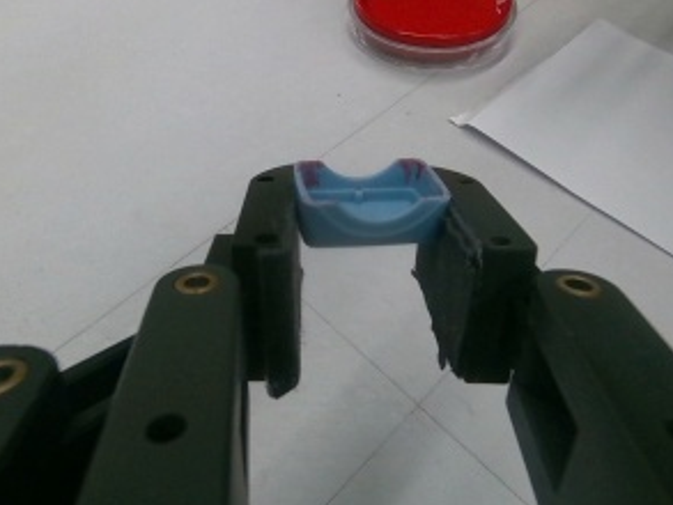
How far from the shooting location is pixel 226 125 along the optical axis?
0.21 metres

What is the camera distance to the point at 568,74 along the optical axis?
228 mm

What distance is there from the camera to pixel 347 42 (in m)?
0.24

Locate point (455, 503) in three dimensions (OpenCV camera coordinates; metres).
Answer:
(0.032, 0.067, 0.132)

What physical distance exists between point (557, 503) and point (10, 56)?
29.1cm

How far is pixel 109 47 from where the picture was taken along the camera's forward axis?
0.25 meters

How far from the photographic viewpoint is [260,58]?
239mm

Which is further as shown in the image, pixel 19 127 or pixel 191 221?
pixel 19 127

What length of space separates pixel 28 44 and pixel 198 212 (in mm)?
150

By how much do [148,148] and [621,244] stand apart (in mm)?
186

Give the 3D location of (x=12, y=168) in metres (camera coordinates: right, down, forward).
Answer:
(-0.133, -0.034, 0.200)

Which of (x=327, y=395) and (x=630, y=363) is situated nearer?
(x=630, y=363)

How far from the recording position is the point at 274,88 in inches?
8.93

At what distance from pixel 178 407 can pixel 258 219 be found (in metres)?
0.04

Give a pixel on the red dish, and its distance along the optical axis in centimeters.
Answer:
[432, 10], 23.8 centimeters

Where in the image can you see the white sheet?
[667,154]

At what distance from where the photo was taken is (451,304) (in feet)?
0.30

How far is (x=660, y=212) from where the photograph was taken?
0.605 feet

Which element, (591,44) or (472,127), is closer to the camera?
(472,127)
